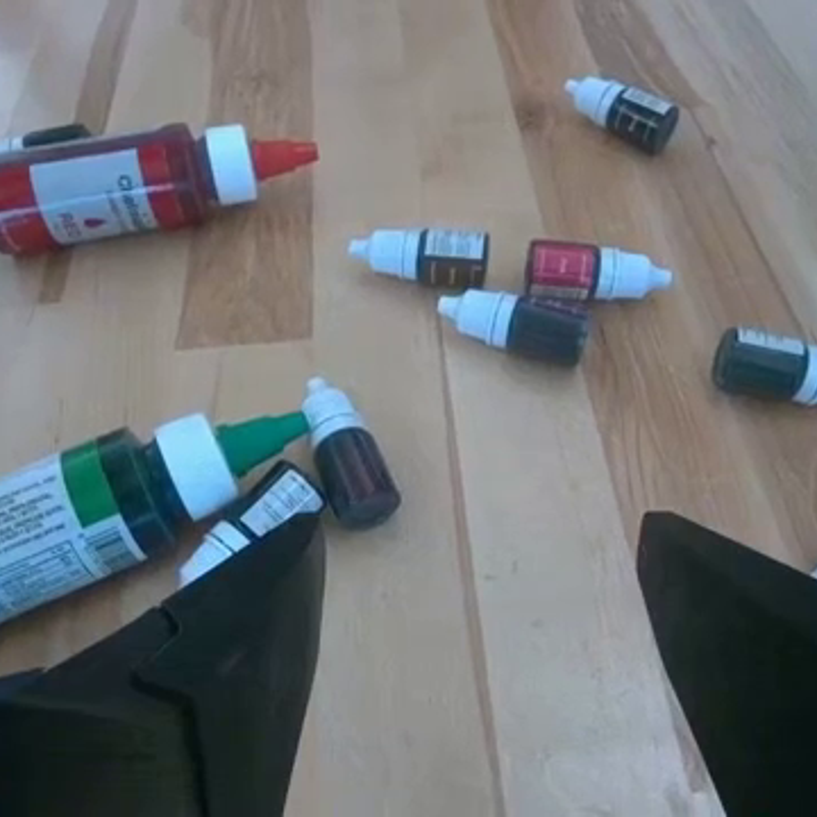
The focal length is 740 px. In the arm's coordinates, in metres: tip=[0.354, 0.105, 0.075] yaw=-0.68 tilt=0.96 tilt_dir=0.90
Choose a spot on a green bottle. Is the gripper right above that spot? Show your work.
Green bottle: pixel (3, 545)
Spot straight below the gripper: (458, 693)
Error right in the image ~ -0.110 m
Error up in the image ~ 0.026 m
Image right, in the arm's axes = (cos(yaw), sin(yaw)) = (cos(-0.68), sin(-0.68)) = (0.778, -0.629)
Image up, in the arm's axes = (-sin(yaw), cos(yaw)) = (0.629, 0.778)
Move = error right * image right + error up * image up = -0.110 * (0.778, -0.629) + 0.026 * (0.629, 0.778) = (-0.069, 0.089) m
New position = tip + move = (0.354, 0.105) + (-0.069, 0.089) = (0.285, 0.194) m
Length of the move = sqrt((-0.069)**2 + 0.089**2) = 0.113 m
Lined up (within 0.02 m)? 0.113 >= 0.02, so no
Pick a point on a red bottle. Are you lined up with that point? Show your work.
Red bottle: pixel (105, 187)
Spot straight below the gripper: (458, 693)
Error right in the image ~ -0.119 m
Error up in the image ~ 0.163 m
Image right, in the arm's axes = (cos(yaw), sin(yaw)) = (cos(-0.68), sin(-0.68)) = (0.778, -0.629)
Image up, in the arm's axes = (-sin(yaw), cos(yaw)) = (0.629, 0.778)
Move = error right * image right + error up * image up = -0.119 * (0.778, -0.629) + 0.163 * (0.629, 0.778) = (0.010, 0.202) m
New position = tip + move = (0.354, 0.105) + (0.010, 0.202) = (0.364, 0.307) m
Length of the move = sqrt(0.010**2 + 0.202**2) = 0.202 m
Lined up (within 0.02 m)? 0.202 >= 0.02, so no
